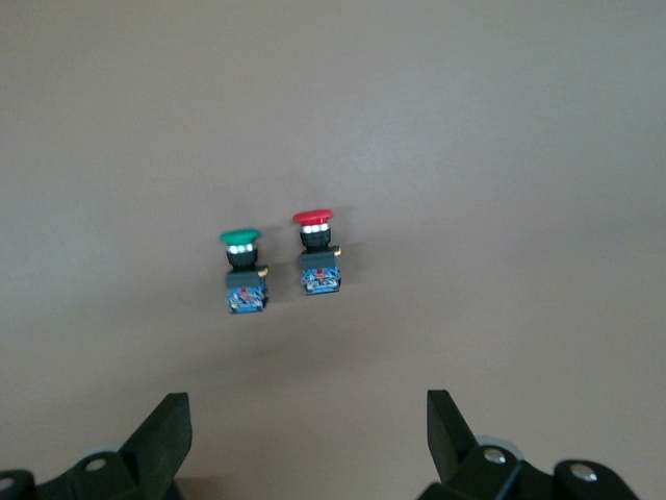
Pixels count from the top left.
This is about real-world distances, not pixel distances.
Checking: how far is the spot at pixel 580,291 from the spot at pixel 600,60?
222 mm

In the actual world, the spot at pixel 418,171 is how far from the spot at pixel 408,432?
275 mm

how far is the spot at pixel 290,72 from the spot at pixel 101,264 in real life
271 mm

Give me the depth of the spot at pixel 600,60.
377 mm

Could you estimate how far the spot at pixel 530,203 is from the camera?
396 mm

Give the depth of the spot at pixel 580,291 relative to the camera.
407 mm

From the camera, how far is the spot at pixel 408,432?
429 mm

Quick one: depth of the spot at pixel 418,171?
394 mm

